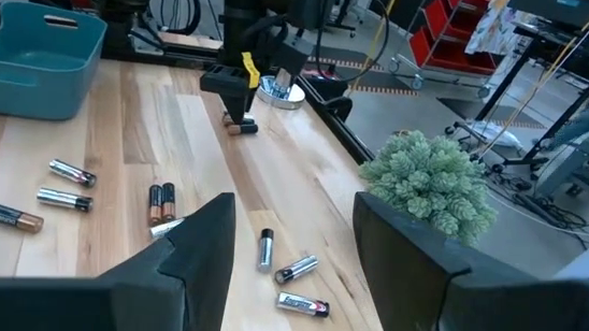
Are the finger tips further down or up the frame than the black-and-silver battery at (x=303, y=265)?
Up.
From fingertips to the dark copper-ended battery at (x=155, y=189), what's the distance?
About 11.9 inches.
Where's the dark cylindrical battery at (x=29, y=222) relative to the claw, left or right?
Left.
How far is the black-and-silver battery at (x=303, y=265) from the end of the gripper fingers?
About 10.5 inches.
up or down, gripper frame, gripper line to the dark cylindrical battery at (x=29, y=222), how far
Down by 4.5 inches.
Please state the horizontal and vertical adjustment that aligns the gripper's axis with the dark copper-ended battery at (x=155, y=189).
Left by 5.0 inches / down by 4.8 inches.
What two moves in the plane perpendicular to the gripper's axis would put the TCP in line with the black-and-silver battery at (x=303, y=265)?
Right by 1.3 inches / down by 7.1 inches.
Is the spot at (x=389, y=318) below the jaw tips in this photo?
Yes.
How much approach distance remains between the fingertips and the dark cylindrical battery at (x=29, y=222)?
About 6.6 inches.
